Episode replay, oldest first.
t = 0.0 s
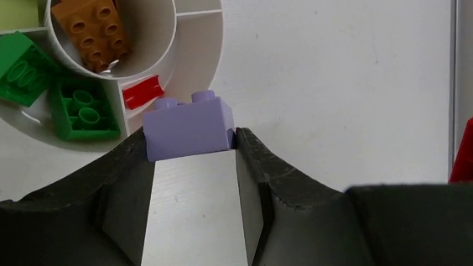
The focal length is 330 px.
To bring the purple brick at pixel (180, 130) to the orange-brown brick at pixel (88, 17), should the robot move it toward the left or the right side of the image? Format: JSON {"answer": "left"}
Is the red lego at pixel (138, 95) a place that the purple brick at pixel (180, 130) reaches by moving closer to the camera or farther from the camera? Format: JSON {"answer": "farther"}
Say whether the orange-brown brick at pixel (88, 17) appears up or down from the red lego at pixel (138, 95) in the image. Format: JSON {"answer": "up"}
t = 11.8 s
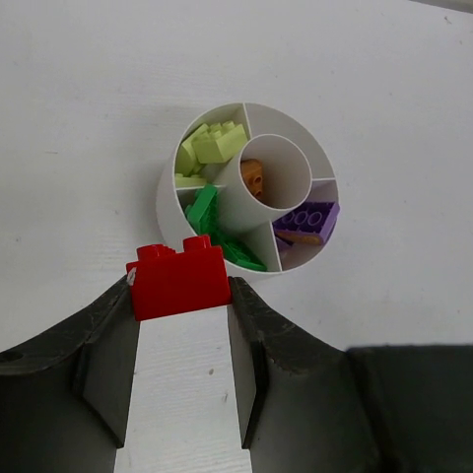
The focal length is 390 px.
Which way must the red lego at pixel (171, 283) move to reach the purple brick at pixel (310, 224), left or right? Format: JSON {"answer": "right"}
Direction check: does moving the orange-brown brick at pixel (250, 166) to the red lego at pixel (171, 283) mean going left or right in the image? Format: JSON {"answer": "left"}
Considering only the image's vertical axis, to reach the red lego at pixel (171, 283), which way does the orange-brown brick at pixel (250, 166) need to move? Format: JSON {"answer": "down"}
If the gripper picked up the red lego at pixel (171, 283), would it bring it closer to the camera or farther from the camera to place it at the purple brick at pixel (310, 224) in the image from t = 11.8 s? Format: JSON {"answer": "farther"}
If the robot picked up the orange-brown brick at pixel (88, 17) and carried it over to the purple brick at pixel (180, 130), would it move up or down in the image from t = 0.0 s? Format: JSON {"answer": "down"}
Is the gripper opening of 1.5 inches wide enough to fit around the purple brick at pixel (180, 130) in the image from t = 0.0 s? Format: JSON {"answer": true}
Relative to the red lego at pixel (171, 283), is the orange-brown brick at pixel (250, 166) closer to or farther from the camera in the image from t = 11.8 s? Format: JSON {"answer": "farther"}
